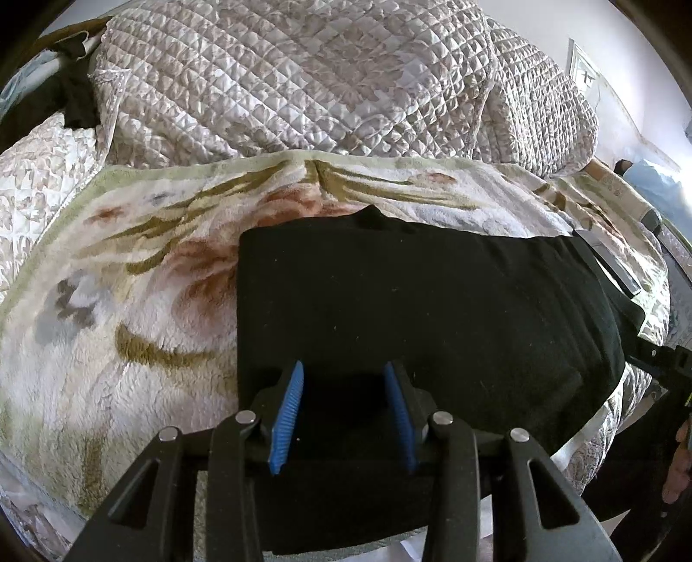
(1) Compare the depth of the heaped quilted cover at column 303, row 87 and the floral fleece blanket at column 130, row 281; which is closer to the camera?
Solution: floral fleece blanket
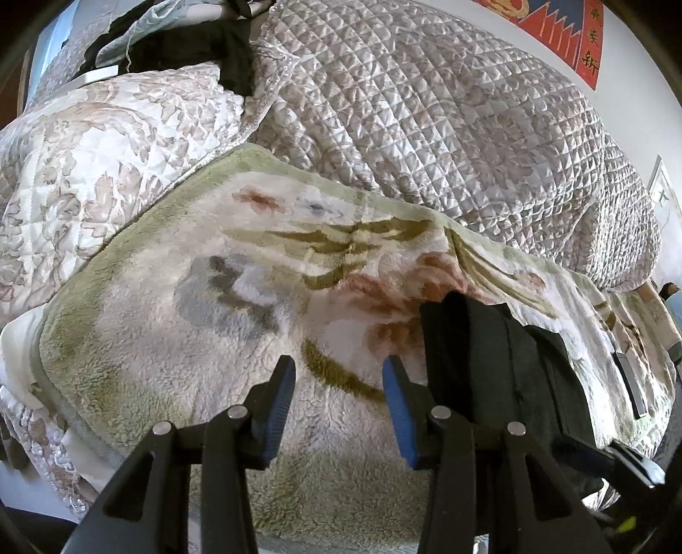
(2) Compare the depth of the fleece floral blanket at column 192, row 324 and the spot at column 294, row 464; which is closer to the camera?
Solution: spot at column 294, row 464
